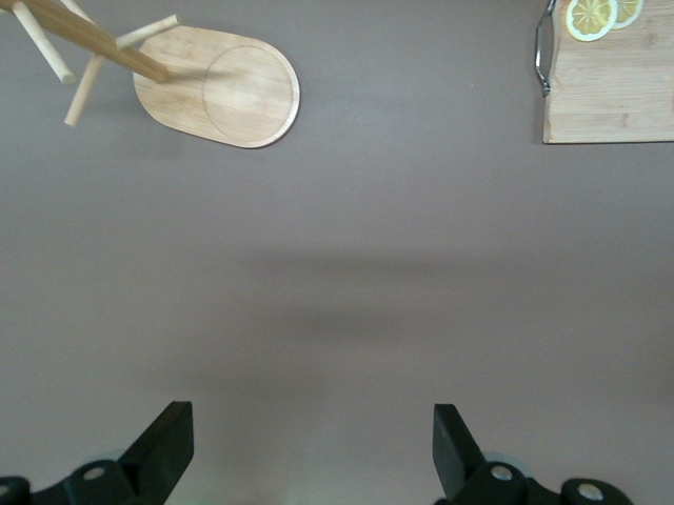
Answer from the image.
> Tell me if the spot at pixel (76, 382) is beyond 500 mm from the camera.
yes
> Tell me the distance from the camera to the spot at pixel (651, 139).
528 mm
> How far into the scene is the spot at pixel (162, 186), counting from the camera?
570 mm
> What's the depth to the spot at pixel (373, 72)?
534 mm
